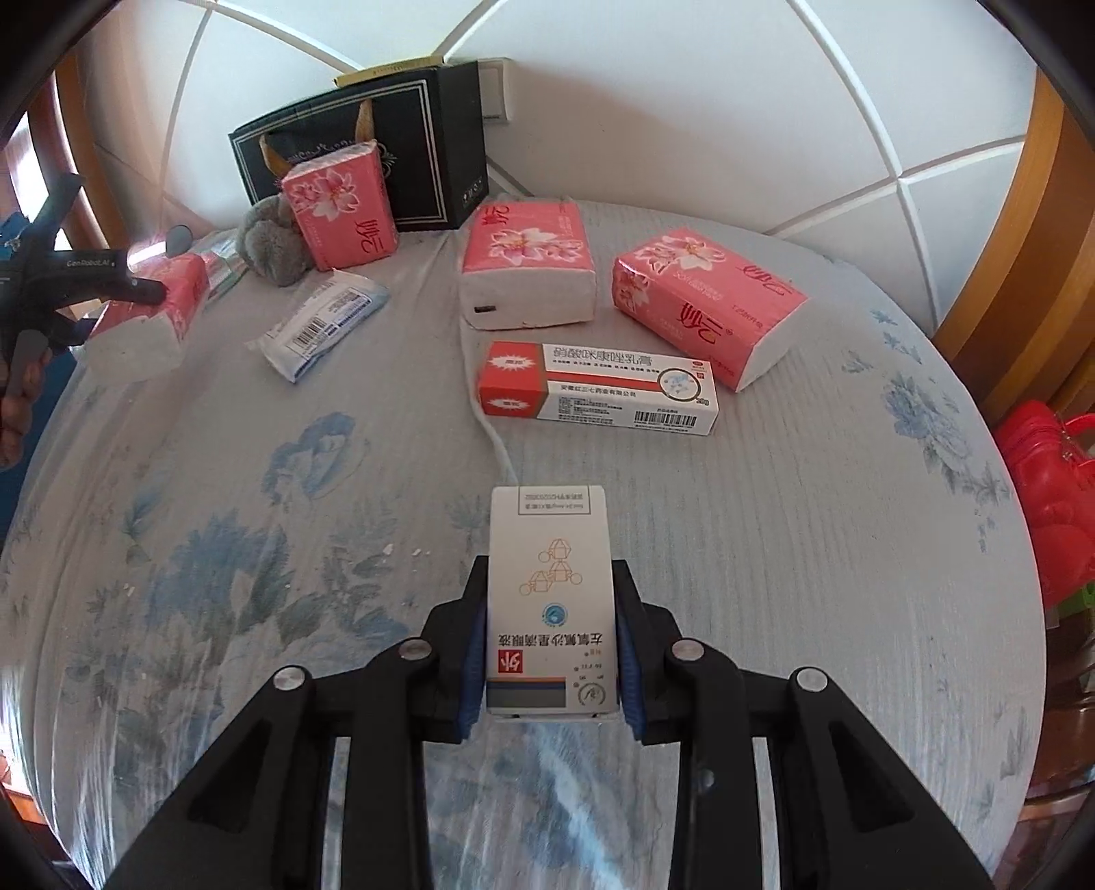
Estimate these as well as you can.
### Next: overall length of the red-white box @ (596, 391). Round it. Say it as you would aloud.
fourteen centimetres

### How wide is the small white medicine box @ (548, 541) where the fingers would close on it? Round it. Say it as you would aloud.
three centimetres

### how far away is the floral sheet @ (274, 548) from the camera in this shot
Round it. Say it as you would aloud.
twenty centimetres

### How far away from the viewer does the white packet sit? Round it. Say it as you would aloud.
twenty-eight centimetres

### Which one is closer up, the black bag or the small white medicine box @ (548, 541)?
the small white medicine box

